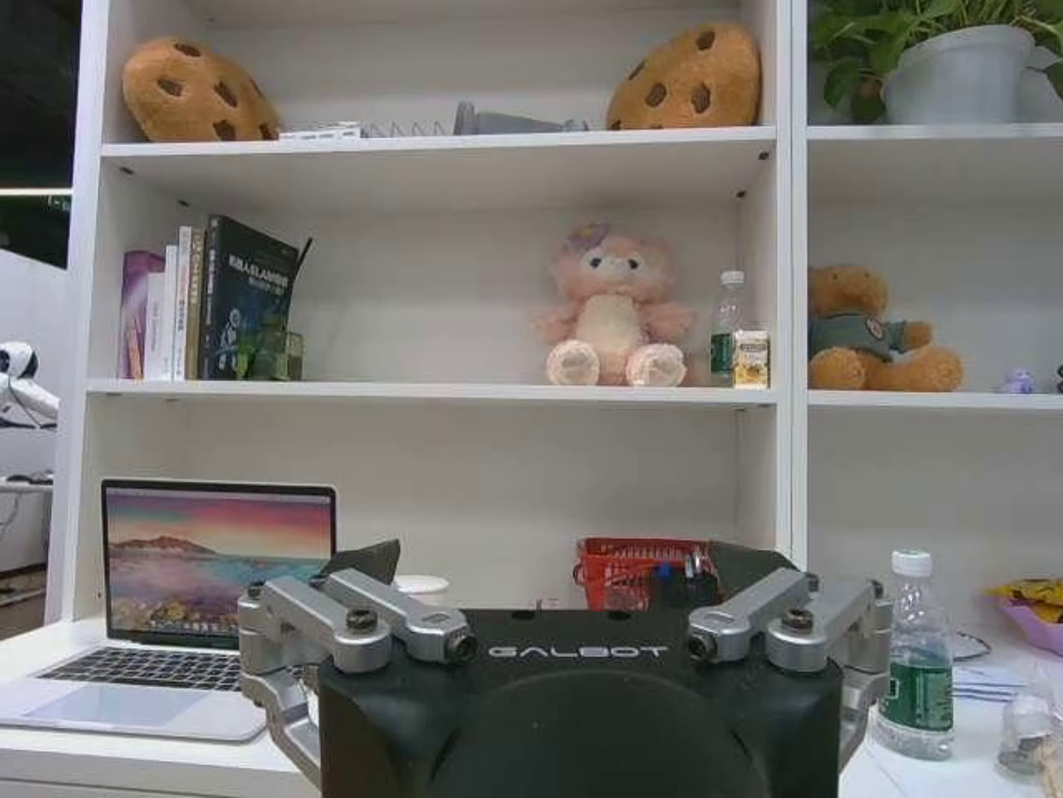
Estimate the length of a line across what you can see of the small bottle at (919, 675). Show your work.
Physical size ≈ 18.2 cm
Edge pixels: (913, 756), (929, 554)
Size in pixels = √((929 - 913)² + (756 - 554)²) = 203 px
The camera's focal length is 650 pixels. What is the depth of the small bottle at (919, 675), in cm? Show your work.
Distance from the camera = focal length × physical size / size in pixels = 650 × 18.2 / 203 = 58.3 cm
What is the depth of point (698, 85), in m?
0.936
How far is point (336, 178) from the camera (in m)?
1.002
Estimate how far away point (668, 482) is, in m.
1.071
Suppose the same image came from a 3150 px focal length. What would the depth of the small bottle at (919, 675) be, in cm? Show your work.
Distance from the camera = focal length × physical size / size in pixels = 3150 × 18.2 / 203 = 282.4 cm
